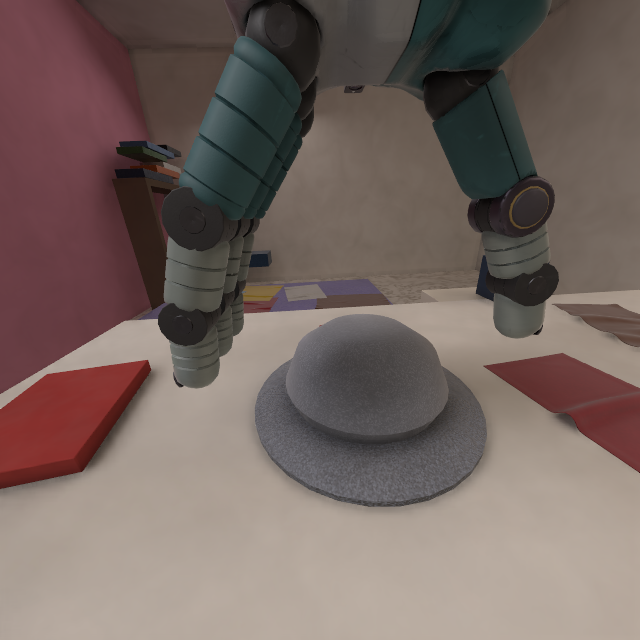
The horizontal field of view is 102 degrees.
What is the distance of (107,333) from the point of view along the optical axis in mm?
701

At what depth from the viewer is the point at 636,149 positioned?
219.8 cm

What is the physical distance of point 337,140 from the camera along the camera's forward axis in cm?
359.2

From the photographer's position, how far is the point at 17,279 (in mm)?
1781

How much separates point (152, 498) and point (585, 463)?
484 mm

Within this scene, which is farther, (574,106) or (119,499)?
(574,106)

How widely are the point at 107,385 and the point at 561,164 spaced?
168.32 inches

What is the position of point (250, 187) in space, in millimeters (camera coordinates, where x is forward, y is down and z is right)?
(120, -62, -33)

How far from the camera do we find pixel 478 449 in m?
0.305

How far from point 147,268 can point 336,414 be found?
3391mm

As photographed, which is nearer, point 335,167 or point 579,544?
point 579,544

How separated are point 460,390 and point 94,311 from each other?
3.075 meters

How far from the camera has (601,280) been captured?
2521 millimetres

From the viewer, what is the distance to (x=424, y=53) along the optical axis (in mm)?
121

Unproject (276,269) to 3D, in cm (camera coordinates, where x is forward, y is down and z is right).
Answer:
(421.7, -82.9, -71.4)

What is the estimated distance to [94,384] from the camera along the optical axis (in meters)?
0.436

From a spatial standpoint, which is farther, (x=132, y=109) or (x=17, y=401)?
(x=132, y=109)

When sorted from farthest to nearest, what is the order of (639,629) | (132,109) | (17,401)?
(132,109) → (17,401) → (639,629)

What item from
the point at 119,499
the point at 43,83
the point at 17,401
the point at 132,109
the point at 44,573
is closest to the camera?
the point at 44,573

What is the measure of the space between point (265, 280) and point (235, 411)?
4036 mm

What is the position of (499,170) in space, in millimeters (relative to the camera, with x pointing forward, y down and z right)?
(147, -86, 103)

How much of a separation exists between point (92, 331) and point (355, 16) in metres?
3.104

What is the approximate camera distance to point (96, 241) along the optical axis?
247.5 centimetres
